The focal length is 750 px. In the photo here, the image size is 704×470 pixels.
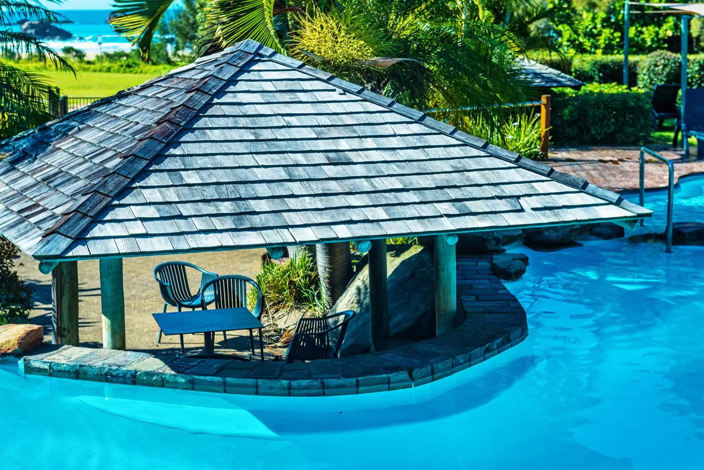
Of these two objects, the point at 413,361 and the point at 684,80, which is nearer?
the point at 413,361

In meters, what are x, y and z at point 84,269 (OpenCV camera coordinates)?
(-4.61, 0.59, 12.94)

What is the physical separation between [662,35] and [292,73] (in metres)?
27.2

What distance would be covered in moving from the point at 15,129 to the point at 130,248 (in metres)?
7.10

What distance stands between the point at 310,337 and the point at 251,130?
2200 mm

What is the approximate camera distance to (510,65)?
1276 cm

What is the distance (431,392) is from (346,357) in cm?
92

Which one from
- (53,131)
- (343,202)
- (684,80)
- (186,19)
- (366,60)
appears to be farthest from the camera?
(186,19)

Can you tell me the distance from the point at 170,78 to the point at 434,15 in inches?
212

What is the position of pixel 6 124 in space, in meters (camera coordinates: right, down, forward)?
(-5.63, -1.79, 12.23)

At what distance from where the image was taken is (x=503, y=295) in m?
9.50

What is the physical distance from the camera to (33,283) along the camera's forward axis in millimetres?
12023

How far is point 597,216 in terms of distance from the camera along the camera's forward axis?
7.07 m

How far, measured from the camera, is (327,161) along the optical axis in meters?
7.25

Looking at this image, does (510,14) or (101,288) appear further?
(510,14)

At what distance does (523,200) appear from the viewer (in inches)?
284

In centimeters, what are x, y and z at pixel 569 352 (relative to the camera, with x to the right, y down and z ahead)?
(255, 138, 881)

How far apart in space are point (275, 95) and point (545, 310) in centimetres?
479

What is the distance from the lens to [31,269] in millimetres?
12844

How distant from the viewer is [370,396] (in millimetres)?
7145

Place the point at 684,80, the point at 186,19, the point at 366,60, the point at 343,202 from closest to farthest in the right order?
the point at 343,202
the point at 366,60
the point at 684,80
the point at 186,19

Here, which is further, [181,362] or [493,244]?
[493,244]

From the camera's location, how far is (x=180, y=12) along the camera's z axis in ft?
191
